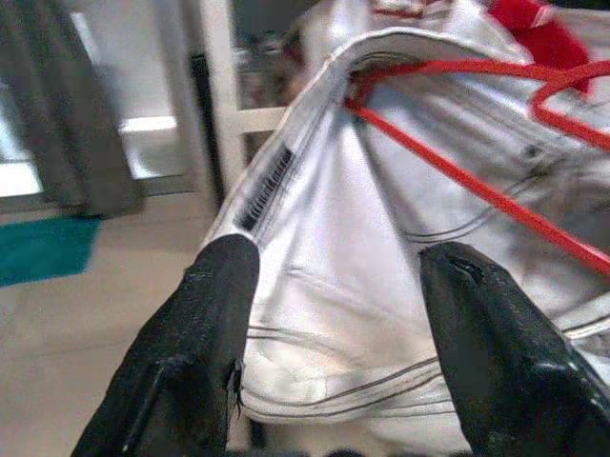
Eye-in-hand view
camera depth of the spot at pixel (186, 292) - 72mm.
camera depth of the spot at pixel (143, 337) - 63mm.
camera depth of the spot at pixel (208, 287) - 74mm.
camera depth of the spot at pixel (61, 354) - 949mm.
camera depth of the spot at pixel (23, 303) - 1038mm.
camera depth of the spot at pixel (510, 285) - 73mm.
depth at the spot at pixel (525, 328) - 64mm.
